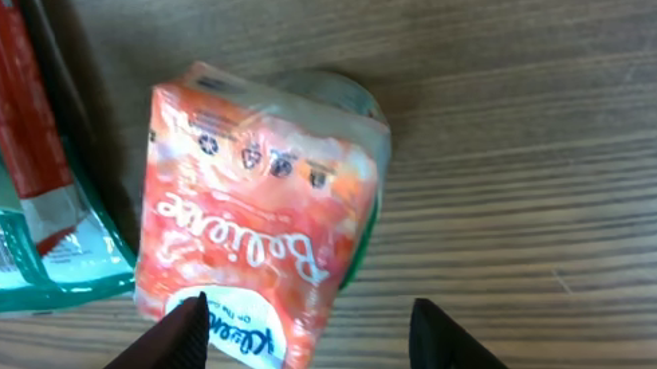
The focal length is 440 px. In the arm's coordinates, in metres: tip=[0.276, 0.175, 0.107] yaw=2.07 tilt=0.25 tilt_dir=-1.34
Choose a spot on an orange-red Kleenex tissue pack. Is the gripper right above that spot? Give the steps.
Orange-red Kleenex tissue pack: pixel (252, 214)
Going straight down, the gripper lands at: (317, 290)
Gap right in the picture ≈ -0.016 m
Gap up in the picture ≈ 0.019 m
Picture right, in the arm's axes = (cos(yaw), sin(yaw)) = (cos(2.07), sin(2.07)) = (-0.479, 0.878)
Picture up, in the arm's axes = (-sin(yaw), cos(yaw)) = (-0.878, -0.479)
Move = gap right * picture right + gap up * picture up = -0.016 * (-0.479, 0.878) + 0.019 * (-0.878, -0.479) = (-0.009, -0.023) m
Goal = tip + move = (0.276, 0.175) + (-0.009, -0.023) = (0.267, 0.152) m
Distance to move = sqrt((-0.009)^2 + (-0.023)^2) = 0.025 m
Lined up (within 0.02 m)? 0.025 >= 0.02, so no
